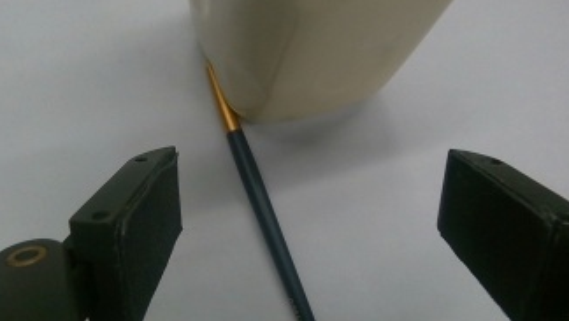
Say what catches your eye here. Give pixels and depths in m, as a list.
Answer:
- thin dark-teal brush (269, 221): 0.156 m

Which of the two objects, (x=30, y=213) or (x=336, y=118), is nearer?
(x=30, y=213)

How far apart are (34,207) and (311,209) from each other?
0.110 m

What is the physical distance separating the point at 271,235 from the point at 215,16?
85 mm

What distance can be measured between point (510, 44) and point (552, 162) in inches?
2.83

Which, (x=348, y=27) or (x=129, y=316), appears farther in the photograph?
(x=348, y=27)

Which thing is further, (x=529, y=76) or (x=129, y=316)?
(x=529, y=76)

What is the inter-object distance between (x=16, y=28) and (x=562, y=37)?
29.4 cm

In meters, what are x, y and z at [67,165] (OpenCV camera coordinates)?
(-0.088, 0.002, 0.151)

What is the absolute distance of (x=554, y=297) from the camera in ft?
0.237

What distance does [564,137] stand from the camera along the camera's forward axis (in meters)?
0.202

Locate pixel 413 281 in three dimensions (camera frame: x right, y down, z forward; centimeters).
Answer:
(5.4, 5.0, 15.9)

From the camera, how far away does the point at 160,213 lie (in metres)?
0.086

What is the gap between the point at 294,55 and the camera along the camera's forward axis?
11.7 centimetres

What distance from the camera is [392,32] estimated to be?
0.416 ft

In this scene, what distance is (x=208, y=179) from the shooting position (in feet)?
0.522

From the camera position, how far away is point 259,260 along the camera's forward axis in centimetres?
15.1

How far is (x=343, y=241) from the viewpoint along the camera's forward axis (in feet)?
0.525
